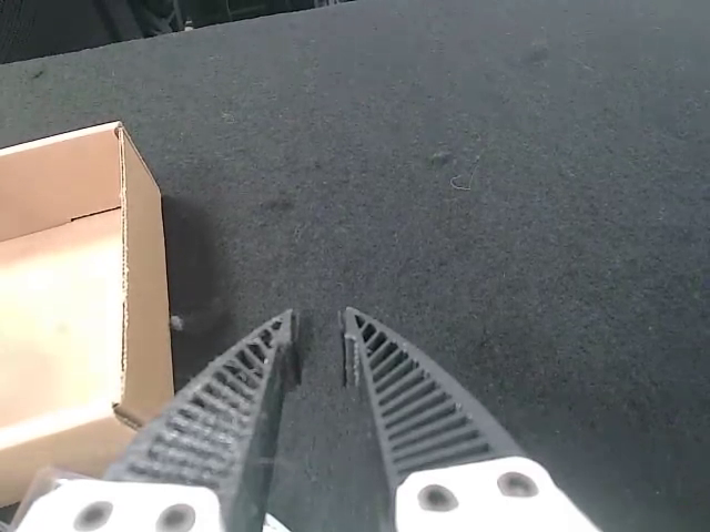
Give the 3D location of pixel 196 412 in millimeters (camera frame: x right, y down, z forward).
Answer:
(-29, 29, 95)

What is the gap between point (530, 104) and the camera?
281 mm

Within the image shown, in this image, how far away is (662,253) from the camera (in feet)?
0.719

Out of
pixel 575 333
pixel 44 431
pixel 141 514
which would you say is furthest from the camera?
pixel 575 333

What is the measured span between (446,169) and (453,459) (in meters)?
0.193

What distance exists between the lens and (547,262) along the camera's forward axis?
8.79 inches

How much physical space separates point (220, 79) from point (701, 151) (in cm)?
27.5

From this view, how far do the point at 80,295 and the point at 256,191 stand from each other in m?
0.098

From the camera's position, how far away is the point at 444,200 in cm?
25.0

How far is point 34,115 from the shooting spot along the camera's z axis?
1.060 ft

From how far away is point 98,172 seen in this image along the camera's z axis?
0.237 metres

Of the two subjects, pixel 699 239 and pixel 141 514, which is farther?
pixel 699 239

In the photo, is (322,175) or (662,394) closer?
(662,394)

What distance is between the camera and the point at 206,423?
0.093 metres

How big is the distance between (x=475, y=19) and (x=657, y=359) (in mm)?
241

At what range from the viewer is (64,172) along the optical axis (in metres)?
0.233

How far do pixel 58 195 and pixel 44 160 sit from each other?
2.2 centimetres

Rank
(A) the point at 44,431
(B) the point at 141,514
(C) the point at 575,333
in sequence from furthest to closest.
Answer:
1. (C) the point at 575,333
2. (A) the point at 44,431
3. (B) the point at 141,514

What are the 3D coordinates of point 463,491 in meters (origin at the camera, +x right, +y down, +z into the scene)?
(0.018, 0.037, 0.081)

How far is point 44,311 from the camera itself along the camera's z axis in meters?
0.235

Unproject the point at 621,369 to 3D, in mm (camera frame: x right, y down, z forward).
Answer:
(105, 42, 193)

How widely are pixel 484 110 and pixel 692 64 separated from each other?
0.122 meters

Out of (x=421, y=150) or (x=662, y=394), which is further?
(x=421, y=150)
